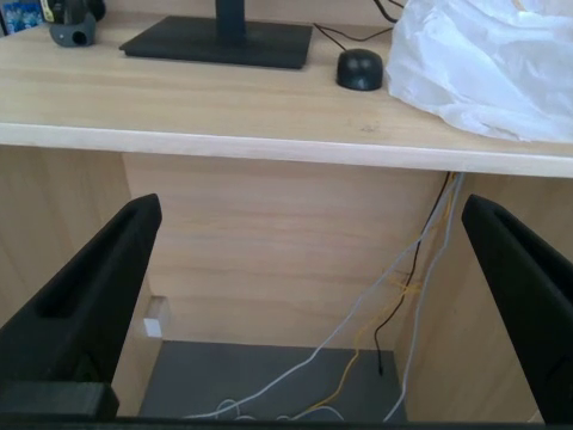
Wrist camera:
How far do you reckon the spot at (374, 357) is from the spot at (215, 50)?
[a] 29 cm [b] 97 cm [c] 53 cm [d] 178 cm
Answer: b
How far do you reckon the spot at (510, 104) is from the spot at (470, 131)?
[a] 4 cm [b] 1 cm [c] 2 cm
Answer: a
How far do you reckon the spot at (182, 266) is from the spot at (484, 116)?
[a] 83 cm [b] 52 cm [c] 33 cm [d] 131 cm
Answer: a
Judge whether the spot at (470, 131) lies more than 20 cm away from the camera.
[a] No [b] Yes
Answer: b
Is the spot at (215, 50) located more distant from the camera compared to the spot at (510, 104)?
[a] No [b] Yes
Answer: b
